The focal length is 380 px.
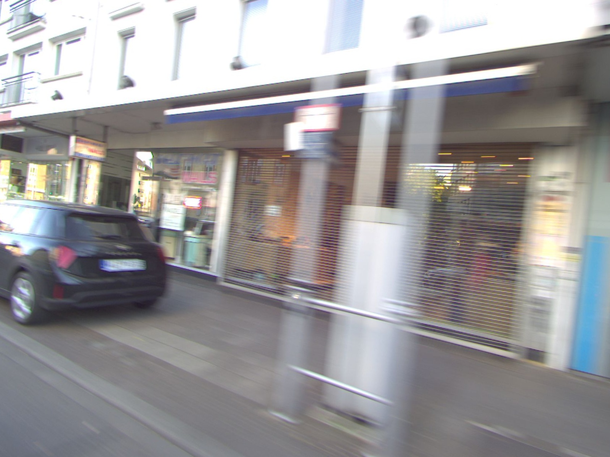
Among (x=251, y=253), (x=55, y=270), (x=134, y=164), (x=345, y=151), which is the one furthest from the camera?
(x=134, y=164)

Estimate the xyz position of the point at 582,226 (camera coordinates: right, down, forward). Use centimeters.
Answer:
(363, -2, 474)

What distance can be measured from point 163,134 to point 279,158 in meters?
3.20

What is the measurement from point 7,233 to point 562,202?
24.3 feet

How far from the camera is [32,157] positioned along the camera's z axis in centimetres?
1367

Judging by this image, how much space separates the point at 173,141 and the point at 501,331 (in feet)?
27.2

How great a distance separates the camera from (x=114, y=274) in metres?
4.82

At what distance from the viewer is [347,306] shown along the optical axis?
740 cm

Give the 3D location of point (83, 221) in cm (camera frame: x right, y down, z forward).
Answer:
(-278, -8, 489)

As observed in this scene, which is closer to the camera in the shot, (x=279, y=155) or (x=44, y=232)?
(x=44, y=232)

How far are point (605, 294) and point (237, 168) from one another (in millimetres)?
6818

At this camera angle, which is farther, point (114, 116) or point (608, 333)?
point (114, 116)

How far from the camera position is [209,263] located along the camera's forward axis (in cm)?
1036

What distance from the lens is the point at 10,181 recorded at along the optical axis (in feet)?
49.6

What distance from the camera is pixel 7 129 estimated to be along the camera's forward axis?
470 inches

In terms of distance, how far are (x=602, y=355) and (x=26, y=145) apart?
56.1ft

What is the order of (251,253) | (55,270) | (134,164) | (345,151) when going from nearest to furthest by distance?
(55,270) → (345,151) → (251,253) → (134,164)

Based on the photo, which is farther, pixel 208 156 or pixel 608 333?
pixel 208 156

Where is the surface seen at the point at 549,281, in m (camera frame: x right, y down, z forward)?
(3.33, 0.70, 4.94)

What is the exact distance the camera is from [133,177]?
1310cm

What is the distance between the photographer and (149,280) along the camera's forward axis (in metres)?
5.10

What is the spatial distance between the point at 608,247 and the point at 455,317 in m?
2.12

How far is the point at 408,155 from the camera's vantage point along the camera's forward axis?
6.22 m
